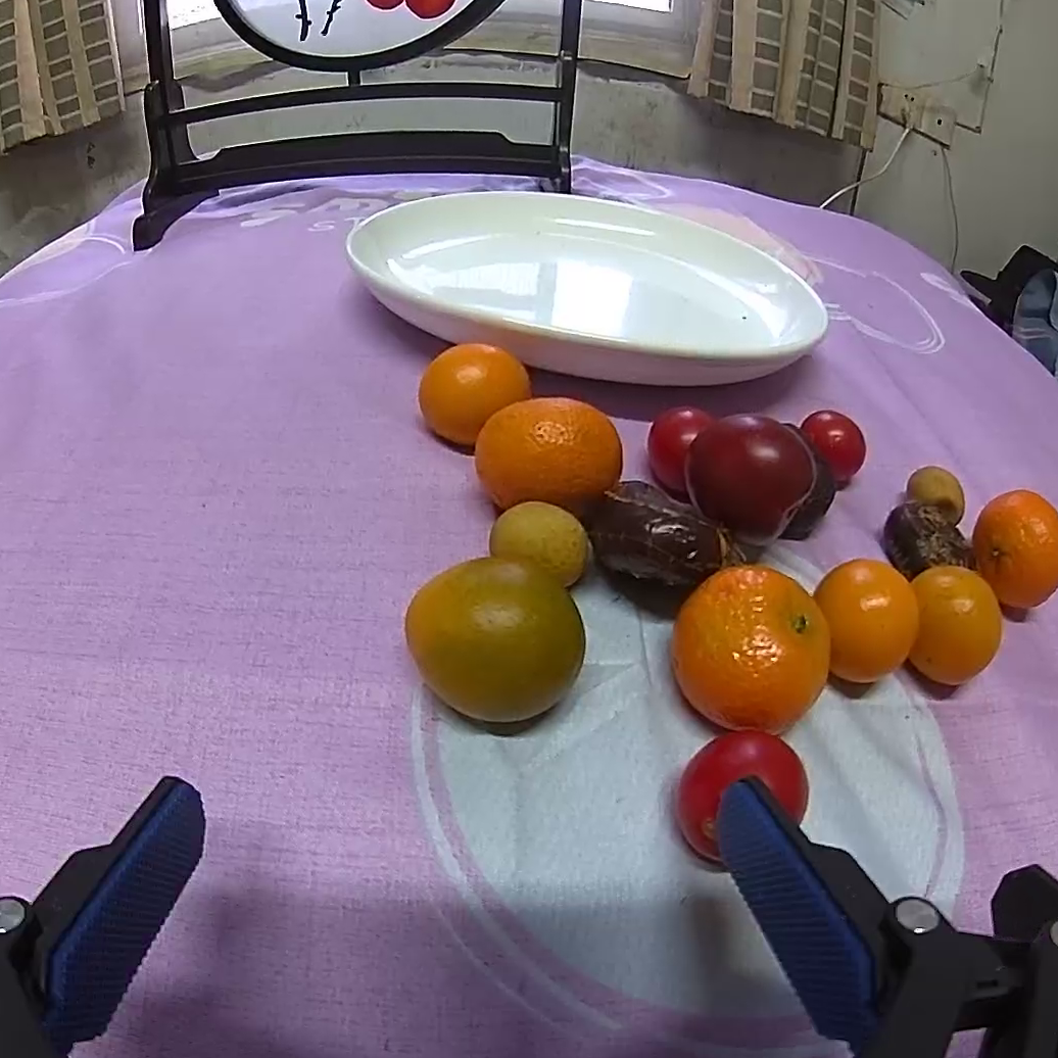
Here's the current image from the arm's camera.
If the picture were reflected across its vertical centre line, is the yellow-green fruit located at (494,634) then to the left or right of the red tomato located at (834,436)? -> right
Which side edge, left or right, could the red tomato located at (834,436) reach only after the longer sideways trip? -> left
